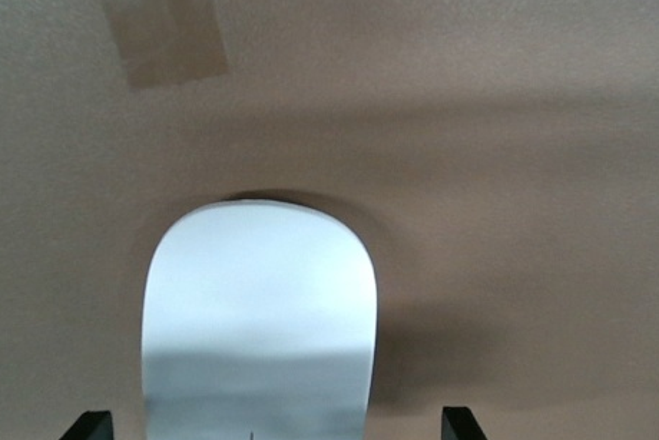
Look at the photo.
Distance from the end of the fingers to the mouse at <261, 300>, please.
4.5 cm away.
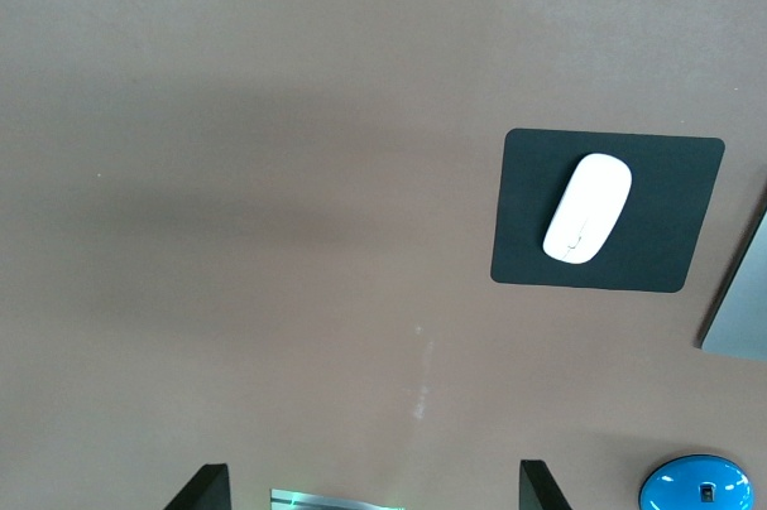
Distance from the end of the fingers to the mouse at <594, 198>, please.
38.5 cm away.
